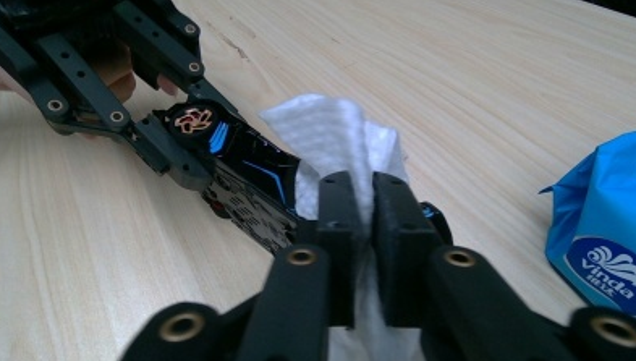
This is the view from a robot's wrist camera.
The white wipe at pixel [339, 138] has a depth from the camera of 10.7 cm.
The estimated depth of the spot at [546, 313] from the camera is 15.8 cm.
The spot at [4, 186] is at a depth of 22.8 cm.
